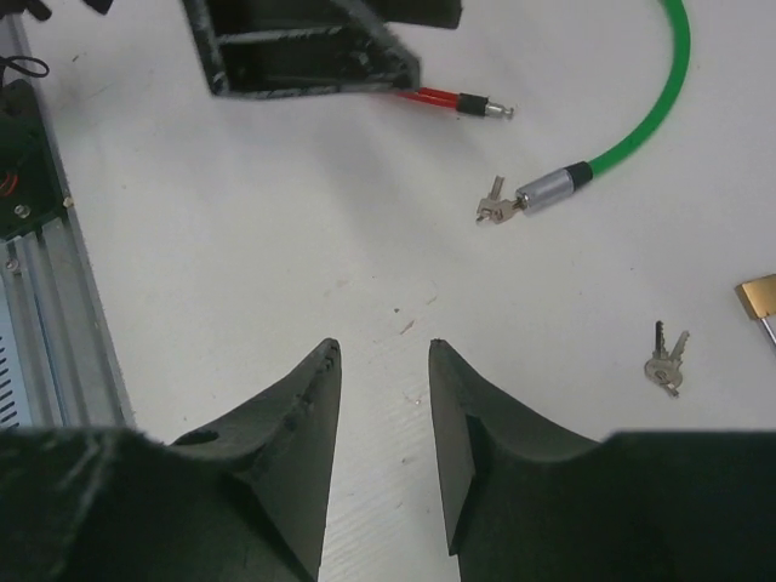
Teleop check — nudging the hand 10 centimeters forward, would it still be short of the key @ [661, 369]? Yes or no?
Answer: No
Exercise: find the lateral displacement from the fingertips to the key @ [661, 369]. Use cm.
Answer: Right 19 centimeters
